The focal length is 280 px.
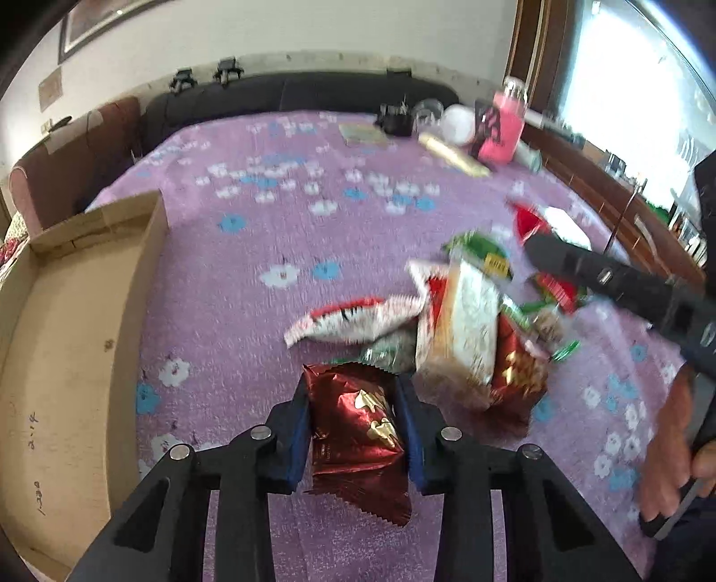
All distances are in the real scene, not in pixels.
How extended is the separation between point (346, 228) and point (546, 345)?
18.8 centimetres

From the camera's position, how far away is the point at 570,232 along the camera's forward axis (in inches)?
11.04

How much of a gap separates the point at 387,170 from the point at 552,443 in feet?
1.11

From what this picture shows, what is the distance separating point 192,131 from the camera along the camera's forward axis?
1.414ft

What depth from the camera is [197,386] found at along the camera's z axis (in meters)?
0.13

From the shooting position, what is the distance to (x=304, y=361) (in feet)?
0.49

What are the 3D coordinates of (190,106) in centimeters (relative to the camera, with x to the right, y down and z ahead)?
(-83.3, -103.4, 92.9)

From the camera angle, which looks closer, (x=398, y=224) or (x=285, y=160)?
(x=398, y=224)

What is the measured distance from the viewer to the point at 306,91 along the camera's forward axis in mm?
1038

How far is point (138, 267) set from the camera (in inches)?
5.35

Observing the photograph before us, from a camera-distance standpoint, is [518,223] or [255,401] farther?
[255,401]

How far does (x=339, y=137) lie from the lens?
0.41m

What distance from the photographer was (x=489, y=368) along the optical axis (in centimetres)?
12.3

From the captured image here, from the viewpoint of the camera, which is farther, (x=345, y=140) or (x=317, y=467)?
(x=345, y=140)

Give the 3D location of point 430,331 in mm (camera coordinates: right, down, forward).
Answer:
(40, 11, 139)

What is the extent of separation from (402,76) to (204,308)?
5.343 ft

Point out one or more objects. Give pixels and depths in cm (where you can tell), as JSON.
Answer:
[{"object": "dark red foil snack packet", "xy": [358, 430], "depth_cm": 9.0}, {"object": "beige packet", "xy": [465, 331], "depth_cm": 12.9}, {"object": "shallow cardboard box", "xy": [67, 358]}, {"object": "purple floral cloth", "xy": [268, 233], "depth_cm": 21.7}, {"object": "white-and-red packet", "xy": [353, 318], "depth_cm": 14.0}]

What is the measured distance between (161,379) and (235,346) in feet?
0.17
